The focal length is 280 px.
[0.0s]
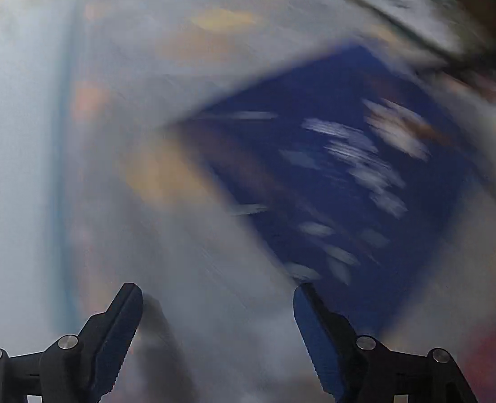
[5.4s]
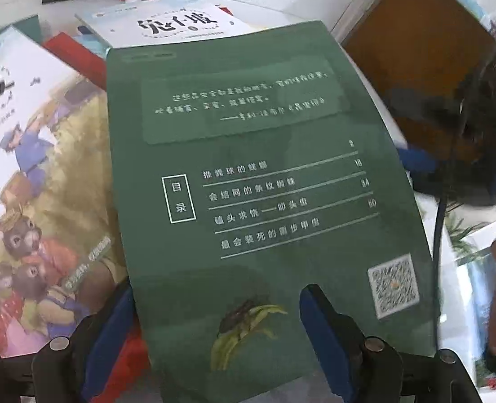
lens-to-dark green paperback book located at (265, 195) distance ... 13 cm
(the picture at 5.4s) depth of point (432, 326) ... 11 cm
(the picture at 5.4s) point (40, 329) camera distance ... 8 cm
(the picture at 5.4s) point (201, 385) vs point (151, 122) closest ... Point (201, 385)
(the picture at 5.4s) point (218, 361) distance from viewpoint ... 10 cm
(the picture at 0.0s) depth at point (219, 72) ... 16 cm
